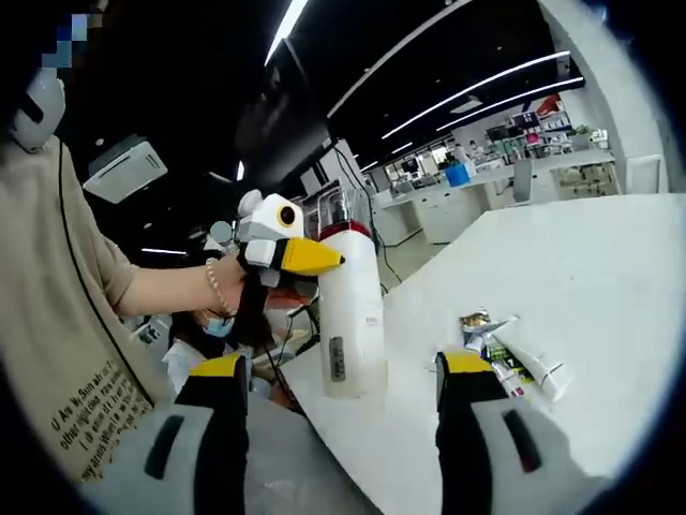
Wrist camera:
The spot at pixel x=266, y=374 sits 28.5 in from the camera.
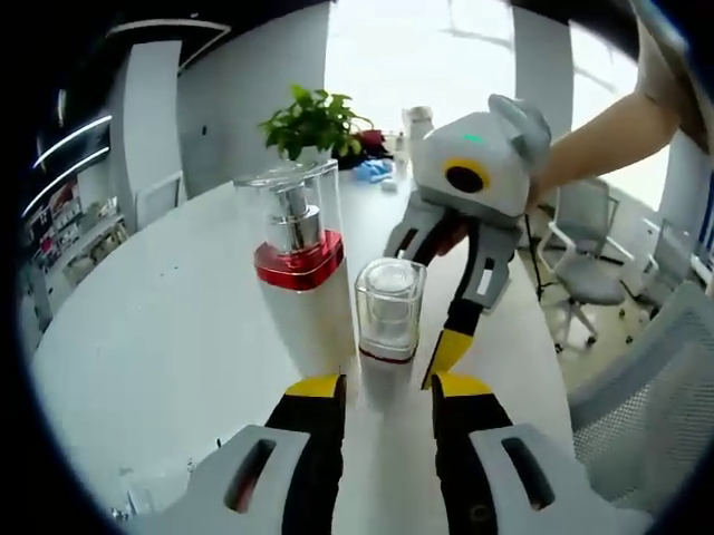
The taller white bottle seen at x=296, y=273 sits 3.6 in from the camera.
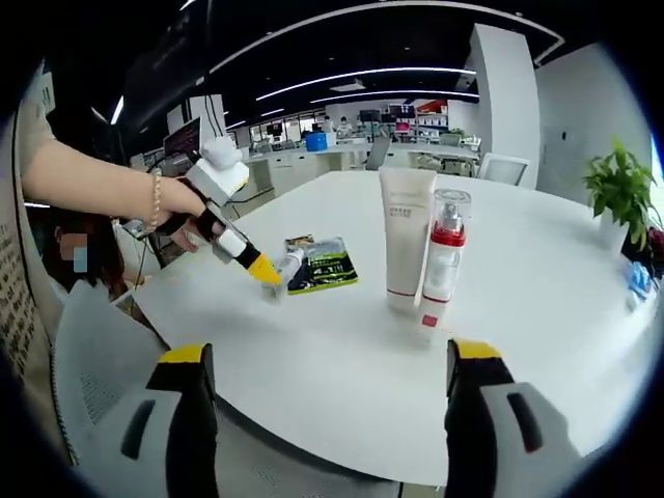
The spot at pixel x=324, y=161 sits 108.7 in from the camera.
